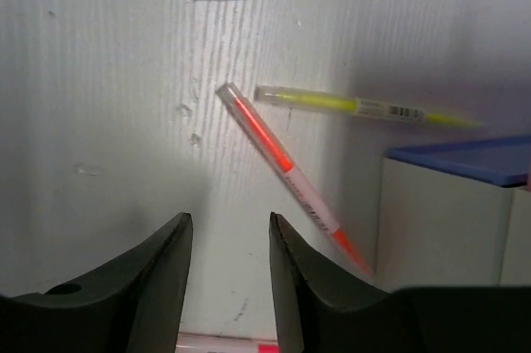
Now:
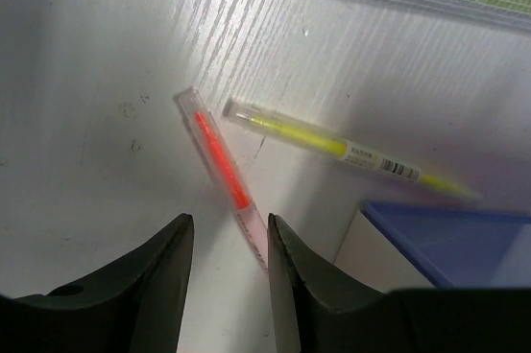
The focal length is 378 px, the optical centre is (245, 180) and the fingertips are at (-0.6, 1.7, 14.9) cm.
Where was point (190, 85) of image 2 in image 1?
[225, 81]
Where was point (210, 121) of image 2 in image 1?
[247, 104]
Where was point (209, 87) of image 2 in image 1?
[239, 80]
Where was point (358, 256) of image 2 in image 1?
[400, 193]
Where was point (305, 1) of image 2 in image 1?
[292, 0]
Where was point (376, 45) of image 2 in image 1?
[353, 20]
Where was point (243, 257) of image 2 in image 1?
[297, 216]
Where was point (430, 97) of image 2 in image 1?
[410, 50]
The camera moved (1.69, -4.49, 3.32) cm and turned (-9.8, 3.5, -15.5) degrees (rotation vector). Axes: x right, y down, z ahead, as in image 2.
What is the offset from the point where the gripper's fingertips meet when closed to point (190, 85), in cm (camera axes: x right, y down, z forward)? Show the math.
Same point in image 1: (225, 81)
Lens distortion: small
Corrected for the turn = (225, 81) rotated by (9.8, -3.5, 15.5) degrees = (238, 3)
Disparity in y = 3 - 85 = -82 px
Pixels from centre = 3 - 180 = -177 px
Depth = (focal length × move down - pixels from centre × move ahead) / disparity = (378 × (-4.49) - (-177) × 3.32) / (-82) = (-1697.22 - (-587.64)) / (-82) = -1109.58 / (-82) = 13.5 cm
Right of the camera = (x - centre x) × depth / focal length = (190 - 245) × 13.5 / 378 = -2.0 cm
Down from the camera = (y - centre y) × depth / focal length = (85 - 180) × 13.5 / 378 = -3.4 cm
Offset = (right, down, depth) - fingertips = (-2.0, -3.4, 13.5) - (-0.6, 1.7, 14.9) = (-1.4, -5.1, -1.4) cm
Between the fingers? no
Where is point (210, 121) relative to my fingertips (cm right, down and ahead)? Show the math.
Same point in image 1: (247, 104)
Lens distortion: small
Corrected for the turn = (247, 104) rotated by (9.8, -3.5, 15.5) degrees = (254, 35)
Disparity in y = 35 - 121 = -86 px
Pixels from centre = 35 - 180 = -145 px
Depth = (focal length × move down - pixels from centre × move ahead) / disparity = (378 × (-4.49) - (-145) × 3.32) / (-86) = (-1697.22 - (-481.4)) / (-86) = -1215.82 / (-86) = 14.1 cm
Right of the camera = (x - centre x) × depth / focal length = (210 - 245) × 14.1 / 378 = -1.3 cm
Down from the camera = (y - centre y) × depth / focal length = (121 - 180) × 14.1 / 378 = -2.2 cm
Offset = (right, down, depth) - fingertips = (-1.3, -2.2, 14.1) - (-0.6, 1.7, 14.9) = (-0.7, -3.9, -0.8) cm
Between the fingers? no
